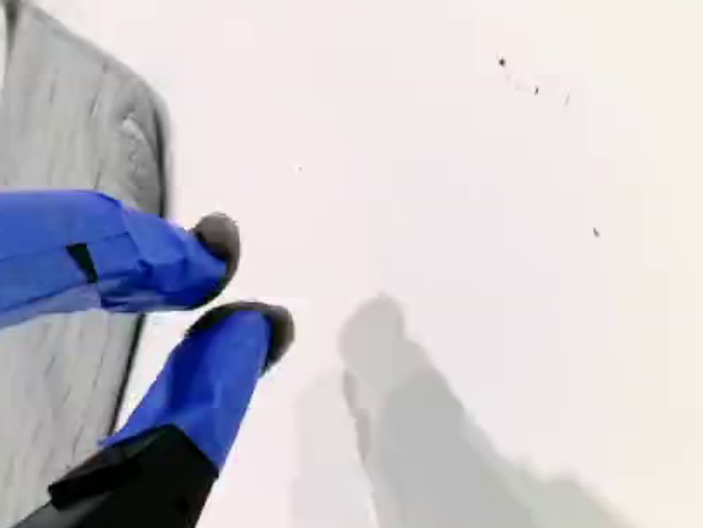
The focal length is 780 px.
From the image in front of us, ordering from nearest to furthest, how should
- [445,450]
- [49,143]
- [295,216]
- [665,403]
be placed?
[665,403] < [445,450] < [295,216] < [49,143]

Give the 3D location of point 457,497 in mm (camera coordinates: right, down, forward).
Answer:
(17, 37, 128)

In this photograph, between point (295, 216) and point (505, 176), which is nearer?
point (505, 176)

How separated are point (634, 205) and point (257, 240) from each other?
0.106 metres

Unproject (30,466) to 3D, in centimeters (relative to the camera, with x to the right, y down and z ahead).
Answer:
(-13.5, 8.5, 32.9)

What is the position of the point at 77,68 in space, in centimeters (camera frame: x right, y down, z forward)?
(-12.5, -8.9, 35.1)

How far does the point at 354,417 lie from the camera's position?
0.501 feet

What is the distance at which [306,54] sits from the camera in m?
0.186

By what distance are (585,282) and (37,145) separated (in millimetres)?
349

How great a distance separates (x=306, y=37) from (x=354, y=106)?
32mm

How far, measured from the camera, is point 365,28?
16.7 cm

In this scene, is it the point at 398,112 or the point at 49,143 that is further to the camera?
the point at 49,143

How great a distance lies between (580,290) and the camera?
4.49 inches

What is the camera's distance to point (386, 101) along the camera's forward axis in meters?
0.157

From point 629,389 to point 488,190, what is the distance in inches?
1.60

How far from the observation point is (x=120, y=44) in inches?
12.30

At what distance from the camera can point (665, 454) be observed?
10.1 cm

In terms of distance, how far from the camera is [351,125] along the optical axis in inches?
6.57

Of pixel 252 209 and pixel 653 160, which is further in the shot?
pixel 252 209

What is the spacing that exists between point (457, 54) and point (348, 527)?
3.54 inches

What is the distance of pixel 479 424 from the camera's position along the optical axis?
0.414 ft

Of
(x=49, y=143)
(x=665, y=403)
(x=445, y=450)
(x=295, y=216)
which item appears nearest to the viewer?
(x=665, y=403)

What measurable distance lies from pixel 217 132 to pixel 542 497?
0.145 metres
